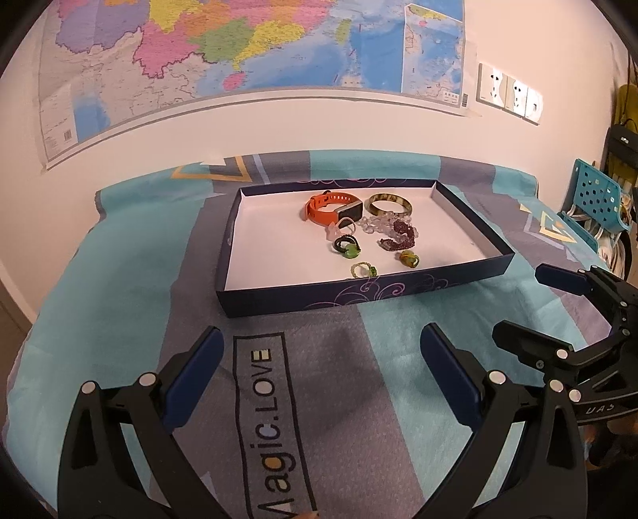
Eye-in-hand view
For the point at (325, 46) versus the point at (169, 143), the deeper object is the point at (169, 143).
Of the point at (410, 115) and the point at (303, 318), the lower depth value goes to the point at (303, 318).
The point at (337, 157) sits 15.2 inches from the camera.
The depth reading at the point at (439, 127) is 15.1 inches.
